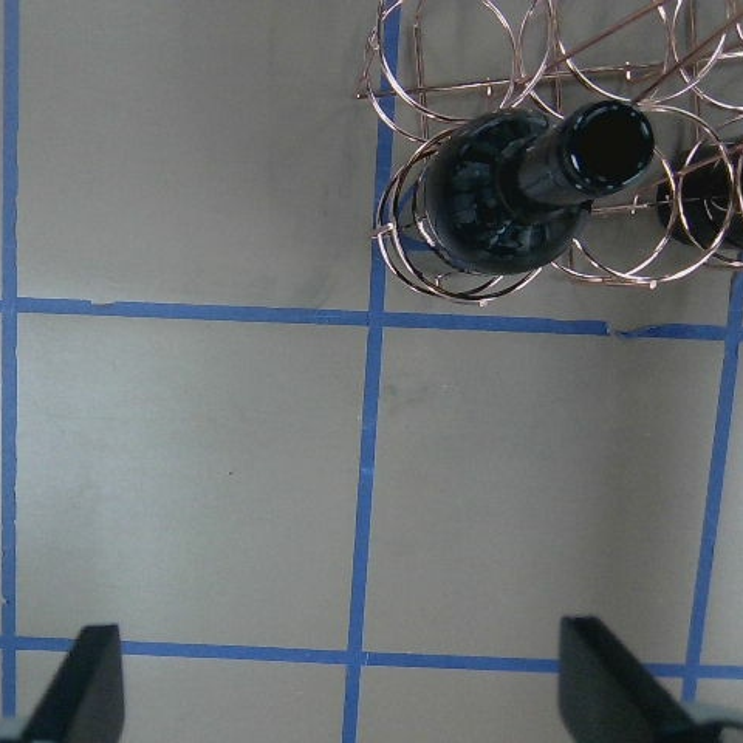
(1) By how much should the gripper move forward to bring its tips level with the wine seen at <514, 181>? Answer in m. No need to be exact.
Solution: ~0.12m.
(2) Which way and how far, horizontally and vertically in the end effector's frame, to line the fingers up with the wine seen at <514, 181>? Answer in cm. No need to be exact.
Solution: Right 8cm; up 12cm.
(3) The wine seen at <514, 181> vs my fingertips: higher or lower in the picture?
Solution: Higher.
